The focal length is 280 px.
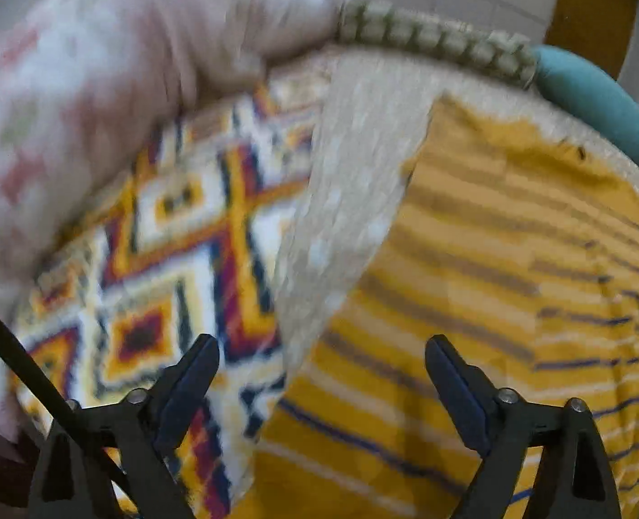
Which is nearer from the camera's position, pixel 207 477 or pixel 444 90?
pixel 207 477

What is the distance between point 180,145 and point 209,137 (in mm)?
38

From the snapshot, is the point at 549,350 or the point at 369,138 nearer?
the point at 549,350

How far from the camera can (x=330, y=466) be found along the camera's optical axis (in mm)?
115

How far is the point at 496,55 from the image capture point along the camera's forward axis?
1.072ft

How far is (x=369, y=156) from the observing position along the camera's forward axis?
23.9 cm

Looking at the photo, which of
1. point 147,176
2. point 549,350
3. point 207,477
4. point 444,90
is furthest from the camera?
point 444,90

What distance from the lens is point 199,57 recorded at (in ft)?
0.760

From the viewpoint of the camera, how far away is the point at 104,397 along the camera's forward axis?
13.7 centimetres

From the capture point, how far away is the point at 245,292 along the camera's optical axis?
180 mm

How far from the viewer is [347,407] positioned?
134mm

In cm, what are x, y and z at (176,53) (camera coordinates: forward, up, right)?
(21.2, 22.5, -15.7)

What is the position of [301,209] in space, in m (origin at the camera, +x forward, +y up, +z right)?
(0.210, 0.038, -0.014)

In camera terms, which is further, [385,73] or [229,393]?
[385,73]

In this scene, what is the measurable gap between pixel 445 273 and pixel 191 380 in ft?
0.525

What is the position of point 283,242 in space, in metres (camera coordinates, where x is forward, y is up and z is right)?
(0.197, 0.012, -0.026)

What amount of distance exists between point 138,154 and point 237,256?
0.673ft

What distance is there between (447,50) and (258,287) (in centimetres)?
53.1

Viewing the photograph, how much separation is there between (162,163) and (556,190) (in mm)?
432

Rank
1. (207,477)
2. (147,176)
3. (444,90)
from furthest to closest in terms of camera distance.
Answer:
(444,90) → (147,176) → (207,477)

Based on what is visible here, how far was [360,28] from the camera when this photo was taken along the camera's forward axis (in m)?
0.390

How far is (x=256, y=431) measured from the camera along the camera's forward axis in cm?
13.2

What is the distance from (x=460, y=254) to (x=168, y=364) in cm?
21.4
